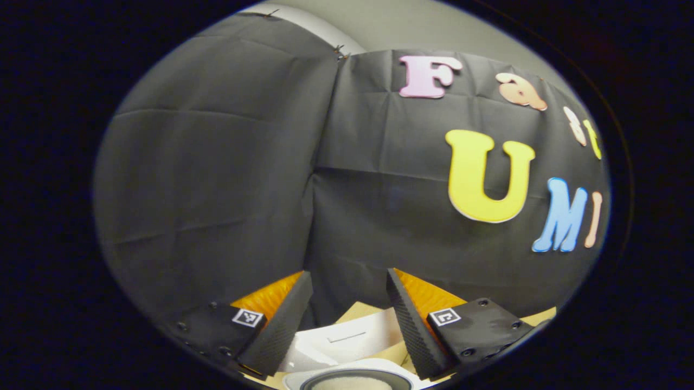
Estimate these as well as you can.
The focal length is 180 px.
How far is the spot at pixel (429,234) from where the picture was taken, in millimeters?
About 536 millimeters.
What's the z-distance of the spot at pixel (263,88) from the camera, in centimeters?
Approximately 44 centimeters.
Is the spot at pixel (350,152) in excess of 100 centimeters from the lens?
no
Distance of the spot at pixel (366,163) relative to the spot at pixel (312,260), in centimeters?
Estimated: 56 centimeters.
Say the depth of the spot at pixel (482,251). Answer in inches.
Looks like 17 inches.
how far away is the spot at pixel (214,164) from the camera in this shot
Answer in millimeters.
About 393 millimeters.
